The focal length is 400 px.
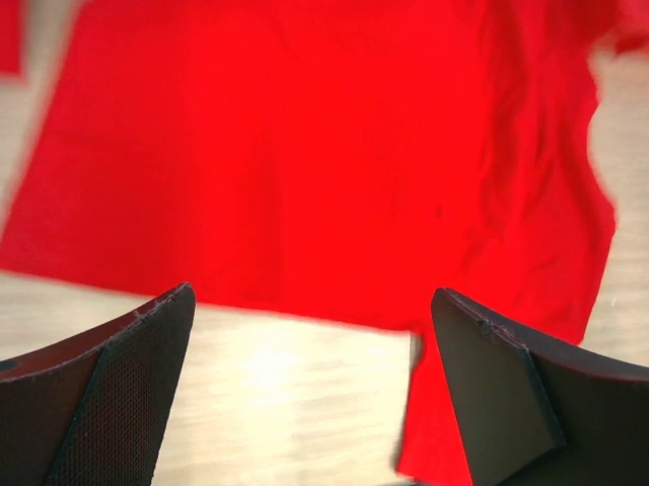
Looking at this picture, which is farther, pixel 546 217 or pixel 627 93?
pixel 627 93

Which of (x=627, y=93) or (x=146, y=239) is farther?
(x=627, y=93)

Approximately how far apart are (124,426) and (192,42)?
0.35 m

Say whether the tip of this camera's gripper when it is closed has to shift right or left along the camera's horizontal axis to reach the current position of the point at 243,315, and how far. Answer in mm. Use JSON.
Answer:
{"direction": "left", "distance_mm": 71}

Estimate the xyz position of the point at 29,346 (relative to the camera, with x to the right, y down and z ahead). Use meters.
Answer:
(-0.237, 0.082, 0.316)

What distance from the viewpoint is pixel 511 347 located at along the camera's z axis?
91mm

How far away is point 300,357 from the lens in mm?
372

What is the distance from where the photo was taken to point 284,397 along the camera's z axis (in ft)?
1.20

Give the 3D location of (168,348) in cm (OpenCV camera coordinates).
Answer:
(-4.9, 3.3, 12.4)

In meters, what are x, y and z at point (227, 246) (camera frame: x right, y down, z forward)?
(-0.088, 0.001, 0.359)

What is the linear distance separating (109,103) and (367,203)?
247 millimetres

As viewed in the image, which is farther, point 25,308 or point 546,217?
point 546,217

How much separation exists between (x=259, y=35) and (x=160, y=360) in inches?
13.52

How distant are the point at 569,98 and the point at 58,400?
0.55m

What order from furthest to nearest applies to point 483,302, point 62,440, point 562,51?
1. point 562,51
2. point 483,302
3. point 62,440

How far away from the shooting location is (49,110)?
0.33 m

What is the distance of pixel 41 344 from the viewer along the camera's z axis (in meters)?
0.32

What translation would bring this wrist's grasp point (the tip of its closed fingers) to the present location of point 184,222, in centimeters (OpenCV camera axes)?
(-12.1, -3.9, 20.1)

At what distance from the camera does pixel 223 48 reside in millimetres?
361

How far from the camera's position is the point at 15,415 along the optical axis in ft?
0.20

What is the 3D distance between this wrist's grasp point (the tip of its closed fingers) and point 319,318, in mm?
234

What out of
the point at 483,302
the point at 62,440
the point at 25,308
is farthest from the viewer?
the point at 483,302

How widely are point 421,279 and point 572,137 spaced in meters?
0.26

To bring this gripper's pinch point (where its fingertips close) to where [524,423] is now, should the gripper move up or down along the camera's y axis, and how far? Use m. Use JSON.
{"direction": "down", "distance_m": 0.021}

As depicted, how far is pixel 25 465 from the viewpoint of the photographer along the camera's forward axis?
6.6 centimetres

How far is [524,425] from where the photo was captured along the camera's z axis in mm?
85

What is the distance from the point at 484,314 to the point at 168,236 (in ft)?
0.98
